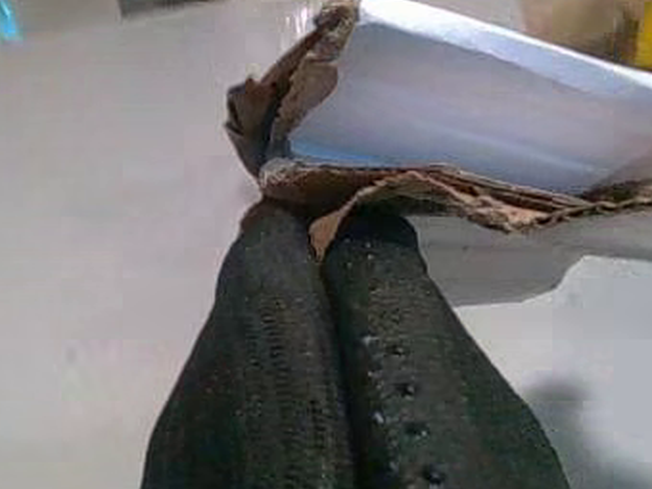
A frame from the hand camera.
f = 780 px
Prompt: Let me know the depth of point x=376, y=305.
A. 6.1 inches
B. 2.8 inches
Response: B.

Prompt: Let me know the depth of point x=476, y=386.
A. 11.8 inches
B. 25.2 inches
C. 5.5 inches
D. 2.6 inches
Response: D.

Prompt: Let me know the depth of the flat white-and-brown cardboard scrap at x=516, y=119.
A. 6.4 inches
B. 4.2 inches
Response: B.

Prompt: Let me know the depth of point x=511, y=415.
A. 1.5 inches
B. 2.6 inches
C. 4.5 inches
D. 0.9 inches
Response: B.

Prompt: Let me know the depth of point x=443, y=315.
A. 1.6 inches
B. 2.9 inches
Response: B.

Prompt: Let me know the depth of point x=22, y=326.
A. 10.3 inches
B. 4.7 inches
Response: A.

